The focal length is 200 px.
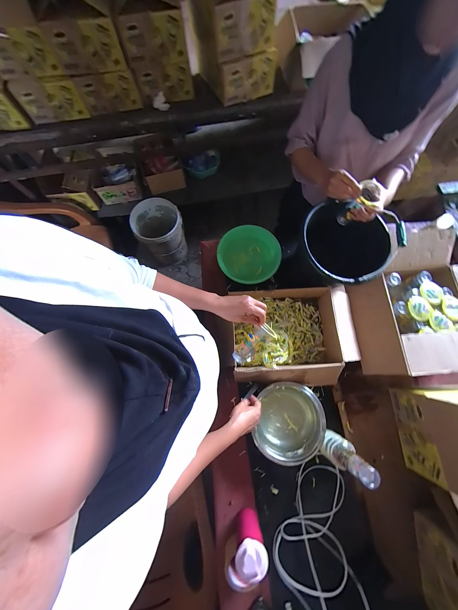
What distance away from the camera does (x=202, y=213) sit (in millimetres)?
1559

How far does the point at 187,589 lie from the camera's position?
2.522ft

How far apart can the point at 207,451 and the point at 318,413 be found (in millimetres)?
368

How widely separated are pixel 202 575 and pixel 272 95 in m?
2.045

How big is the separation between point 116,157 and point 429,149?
202.8 centimetres

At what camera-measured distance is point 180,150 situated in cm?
113.3

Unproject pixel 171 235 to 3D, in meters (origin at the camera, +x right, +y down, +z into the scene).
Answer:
(-0.344, -0.416, 1.208)

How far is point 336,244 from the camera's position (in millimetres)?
653

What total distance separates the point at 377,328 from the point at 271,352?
36.3 centimetres

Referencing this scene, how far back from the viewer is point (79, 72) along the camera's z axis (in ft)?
2.500

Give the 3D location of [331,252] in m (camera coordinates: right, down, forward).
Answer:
(0.333, -0.170, 0.656)

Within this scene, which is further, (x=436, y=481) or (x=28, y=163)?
(x=28, y=163)

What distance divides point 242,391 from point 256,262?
1.570 feet

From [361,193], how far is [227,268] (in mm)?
477

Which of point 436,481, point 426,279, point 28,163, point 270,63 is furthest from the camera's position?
point 28,163

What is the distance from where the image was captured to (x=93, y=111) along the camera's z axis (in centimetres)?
87.0

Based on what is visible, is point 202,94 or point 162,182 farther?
point 162,182

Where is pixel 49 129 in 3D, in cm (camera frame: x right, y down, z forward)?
(-76.2, -74.6, 86.2)

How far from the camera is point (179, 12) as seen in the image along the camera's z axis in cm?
68.3

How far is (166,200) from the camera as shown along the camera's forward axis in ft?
4.154

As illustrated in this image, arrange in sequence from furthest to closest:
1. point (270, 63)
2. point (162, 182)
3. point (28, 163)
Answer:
point (162, 182), point (28, 163), point (270, 63)

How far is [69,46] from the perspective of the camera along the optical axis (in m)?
0.695

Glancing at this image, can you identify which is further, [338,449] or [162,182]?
[162,182]
